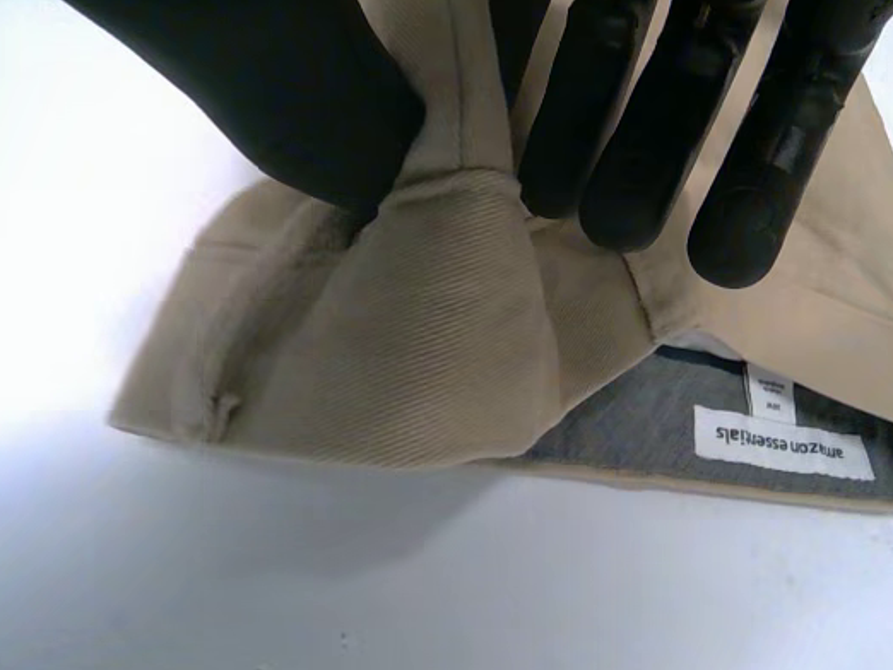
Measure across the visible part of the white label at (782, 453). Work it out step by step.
Real size ~ 1.6 cm
Edges: (779, 470), (787, 425)
Apparent size = sqrt((787 - 779)**2 + (470 - 425)**2) = 46 px
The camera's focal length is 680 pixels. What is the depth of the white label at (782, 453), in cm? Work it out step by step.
Distance from the camera = focal length * real size / apparent size = 680 * 1.6 / 46 = 23.7 cm
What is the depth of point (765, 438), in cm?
22.4
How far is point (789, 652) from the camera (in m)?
0.195
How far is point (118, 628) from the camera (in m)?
0.143
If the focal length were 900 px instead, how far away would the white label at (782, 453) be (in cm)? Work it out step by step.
Distance from the camera = focal length * real size / apparent size = 900 * 1.6 / 46 = 31.3 cm
